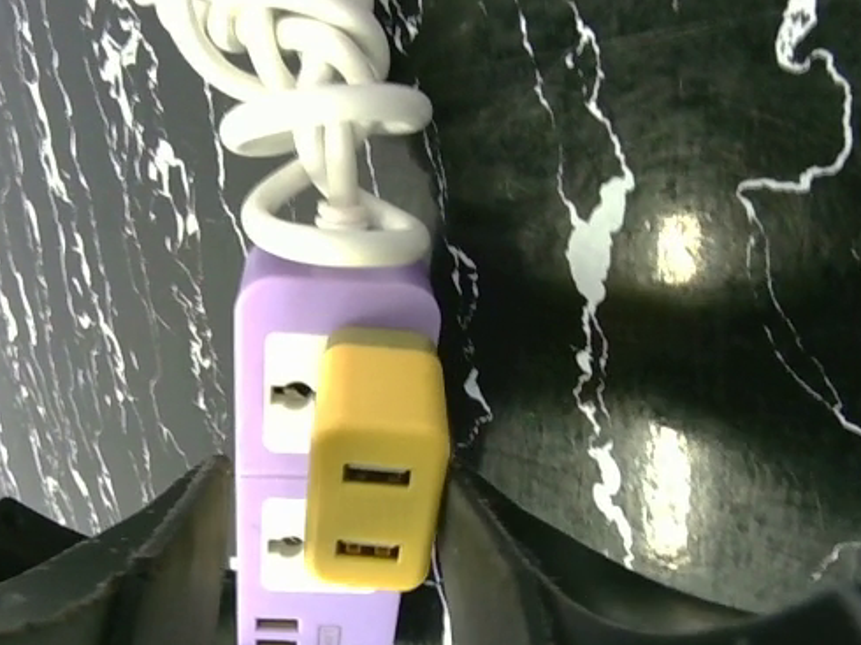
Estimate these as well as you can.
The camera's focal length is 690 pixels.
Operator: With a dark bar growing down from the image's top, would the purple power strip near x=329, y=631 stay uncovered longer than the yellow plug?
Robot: yes
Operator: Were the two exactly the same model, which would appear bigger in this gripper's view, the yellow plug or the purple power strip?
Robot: the yellow plug
